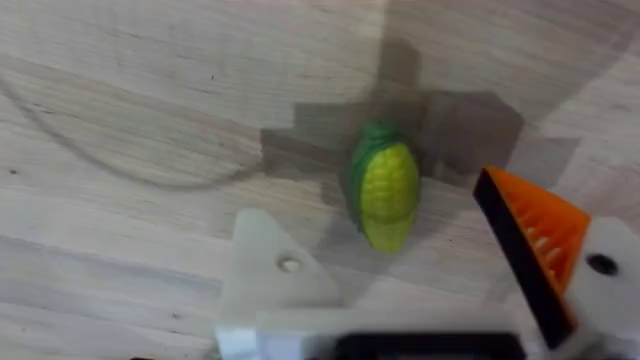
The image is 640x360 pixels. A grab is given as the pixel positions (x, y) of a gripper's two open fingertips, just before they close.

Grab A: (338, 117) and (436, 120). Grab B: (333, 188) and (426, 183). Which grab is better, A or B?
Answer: B

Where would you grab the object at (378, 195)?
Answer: [[327, 181], [431, 177]]

